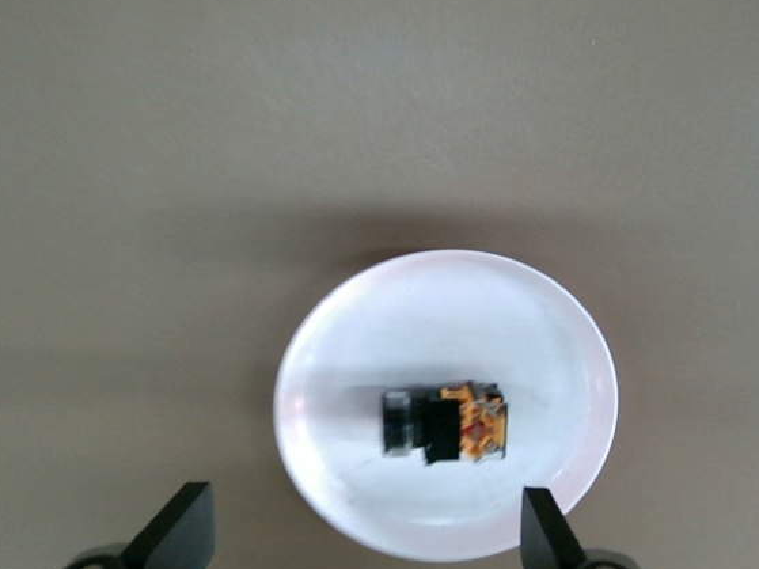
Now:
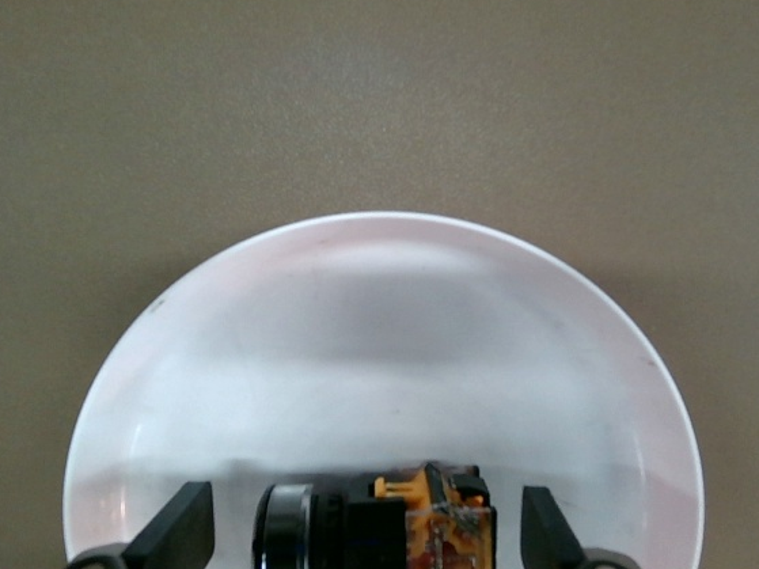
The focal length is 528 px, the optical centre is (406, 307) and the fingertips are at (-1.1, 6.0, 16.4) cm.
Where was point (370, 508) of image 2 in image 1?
[440, 404]
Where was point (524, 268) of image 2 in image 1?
[524, 277]
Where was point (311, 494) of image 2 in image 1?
[409, 397]
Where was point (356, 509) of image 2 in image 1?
[433, 404]
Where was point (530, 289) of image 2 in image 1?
[527, 287]
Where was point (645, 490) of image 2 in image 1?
[589, 396]
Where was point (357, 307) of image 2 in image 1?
[429, 296]
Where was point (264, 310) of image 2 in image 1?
[378, 299]
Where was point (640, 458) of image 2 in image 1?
[587, 379]
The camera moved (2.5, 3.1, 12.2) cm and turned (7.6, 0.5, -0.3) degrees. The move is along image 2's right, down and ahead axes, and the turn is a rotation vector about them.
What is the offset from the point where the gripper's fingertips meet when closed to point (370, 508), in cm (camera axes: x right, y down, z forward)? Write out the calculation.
Same point in image 1: (440, 404)
Lens distortion: small
Without the rotation = (440, 404) rotated by (-7.6, -0.5, 0.3) degrees = (436, 479)
Disparity in x = 436 - 370 = 66 px
Pixels from centre = 436 - 406 = 30 px
Depth = (focal length · move right - pixels from centre · move ahead) / disparity = (528 · 2.5 - 30 · 12.2) / 66 = (1320 - 366) / 66 = 954 / 66 = 14.5 cm
Right of the camera = (x - centre x) · depth / focal length = (370 - 406) · 14.5 / 528 = -1.0 cm
Down from the camera = (y - centre y) · depth / focal length = (508 - 307) · 14.5 / 528 = 5.5 cm
From the fingertips = (right, down, depth) - fingertips = (-1.0, 5.5, 14.5) - (-1.1, 6.0, 16.4) = (0.1, -0.5, -1.9) cm
Between the fingers? yes
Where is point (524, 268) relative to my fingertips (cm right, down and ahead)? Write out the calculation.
Same point in image 1: (524, 277)
Lens distortion: small
Without the rotation = (524, 277) rotated by (-7.6, -0.5, 0.3) degrees = (519, 348)
Disparity in y = 348 - 268 = 80 px
Pixels from centre = 348 - 307 = 41 px
Depth = (focal length · move down - pixels from centre · move ahead) / disparity = (528 · 3.1 - 41 · 12.2) / 80 = (1636.8 - 500.2) / 80 = 1136.6 / 80 = 14.2 cm
Right of the camera = (x - centre x) · depth / focal length = (524 - 406) · 14.2 / 528 = 3.2 cm
Down from the camera = (y - centre y) · depth / focal length = (268 - 307) · 14.2 / 528 = -1.0 cm
From the fingertips = (right, down, depth) - fingertips = (3.2, -1.0, 14.2) - (-1.1, 6.0, 16.4) = (4.3, -7.0, -2.2) cm
Between the fingers? no
